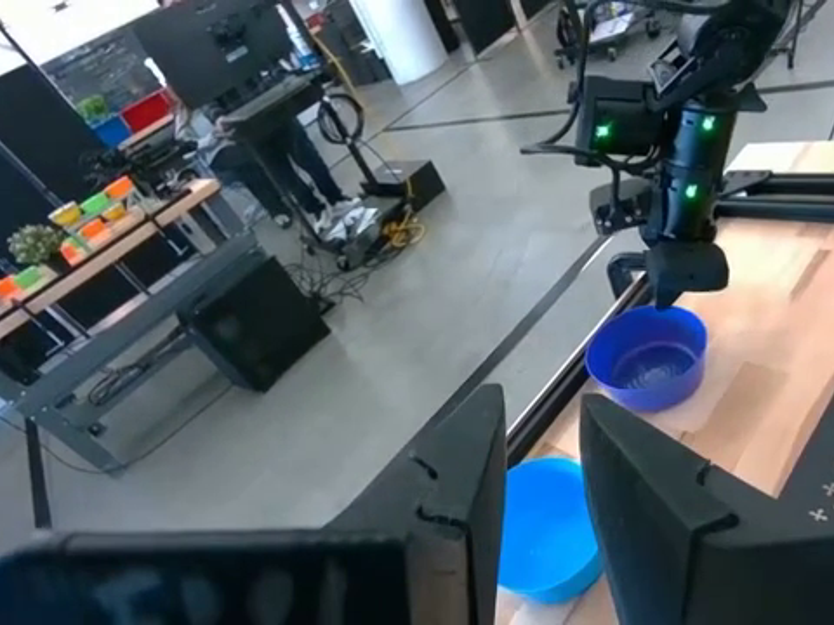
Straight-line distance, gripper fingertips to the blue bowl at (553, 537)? 416 millimetres.
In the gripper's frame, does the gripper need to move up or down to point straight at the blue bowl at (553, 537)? Down.
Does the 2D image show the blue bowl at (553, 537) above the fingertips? No.
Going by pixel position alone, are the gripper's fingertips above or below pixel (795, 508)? Above.
